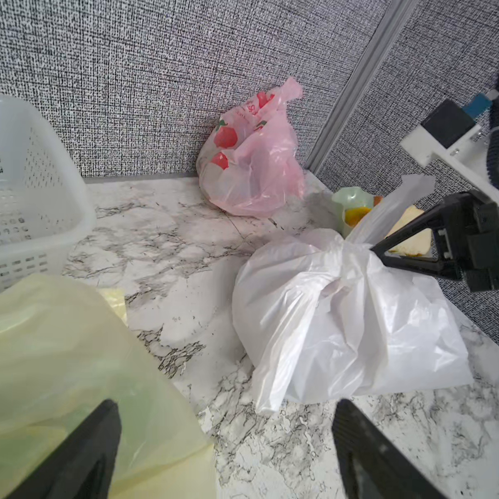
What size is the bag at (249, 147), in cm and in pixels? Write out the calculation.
Physical span: about 19.4 cm
Opposite edges: (249, 100), (250, 215)
Span in the image = sqrt((250 - 249)^2 + (215 - 100)^2) = 115 px
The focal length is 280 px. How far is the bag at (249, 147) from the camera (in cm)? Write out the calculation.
Depth = focal length * physical span / span in the image = 280 * 19.4 / 115 = 47.2 cm
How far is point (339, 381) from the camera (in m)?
0.280
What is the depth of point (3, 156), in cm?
38.3
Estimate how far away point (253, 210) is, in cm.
48.6
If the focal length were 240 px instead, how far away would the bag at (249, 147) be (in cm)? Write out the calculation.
Depth = focal length * physical span / span in the image = 240 * 19.4 / 115 = 40.5 cm
